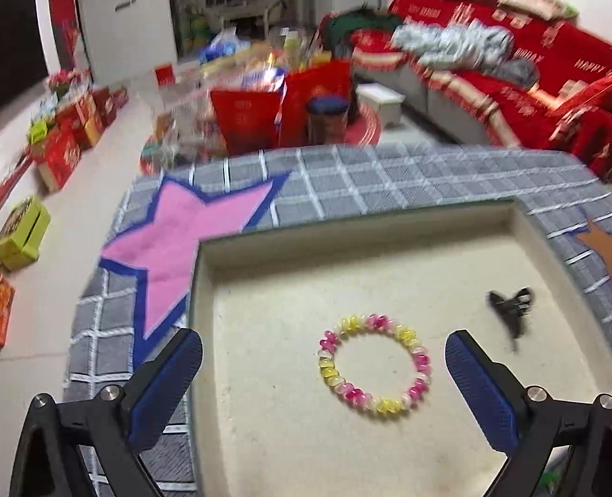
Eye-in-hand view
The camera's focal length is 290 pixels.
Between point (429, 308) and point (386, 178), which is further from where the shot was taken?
point (386, 178)
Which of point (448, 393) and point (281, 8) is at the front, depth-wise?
point (448, 393)
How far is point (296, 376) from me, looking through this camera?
6.7 inches
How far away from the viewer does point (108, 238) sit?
10.2 inches
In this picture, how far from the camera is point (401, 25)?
78.7 inches
